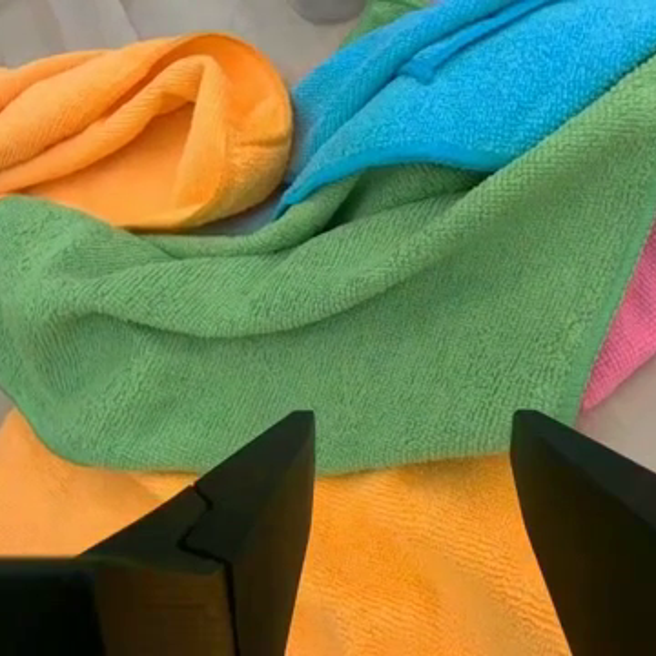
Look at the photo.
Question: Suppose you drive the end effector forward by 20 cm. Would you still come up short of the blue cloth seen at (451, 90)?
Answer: No

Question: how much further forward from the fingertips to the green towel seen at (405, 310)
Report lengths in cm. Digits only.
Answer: 11.0

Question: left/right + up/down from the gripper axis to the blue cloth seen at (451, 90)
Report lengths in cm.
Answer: 1.9 to the right; 6.2 up

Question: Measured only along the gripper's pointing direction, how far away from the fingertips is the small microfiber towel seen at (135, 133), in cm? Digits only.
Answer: 22.4

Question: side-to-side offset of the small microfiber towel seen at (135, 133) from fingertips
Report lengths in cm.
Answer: 12.9 to the left

